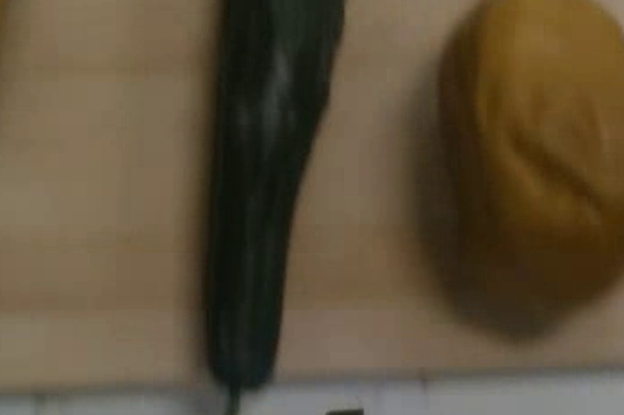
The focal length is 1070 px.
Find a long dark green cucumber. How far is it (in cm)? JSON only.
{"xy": [271, 95], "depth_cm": 30.0}
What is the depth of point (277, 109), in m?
0.300
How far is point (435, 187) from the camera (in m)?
0.329
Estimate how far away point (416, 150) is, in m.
0.331
